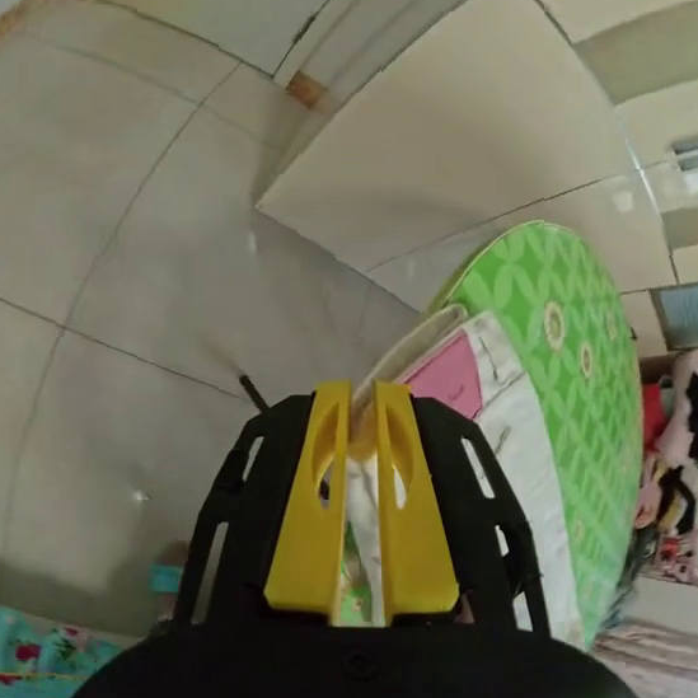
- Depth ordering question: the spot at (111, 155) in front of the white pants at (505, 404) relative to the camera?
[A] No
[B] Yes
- A
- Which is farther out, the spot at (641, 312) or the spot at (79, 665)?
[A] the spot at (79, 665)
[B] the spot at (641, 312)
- B
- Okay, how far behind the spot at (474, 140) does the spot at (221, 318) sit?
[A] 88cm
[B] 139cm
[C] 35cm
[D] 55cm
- C
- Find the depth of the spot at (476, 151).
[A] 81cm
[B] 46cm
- A
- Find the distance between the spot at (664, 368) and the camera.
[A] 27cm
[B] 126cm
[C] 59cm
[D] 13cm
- B
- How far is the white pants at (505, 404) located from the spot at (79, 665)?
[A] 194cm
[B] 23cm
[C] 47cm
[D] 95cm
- D
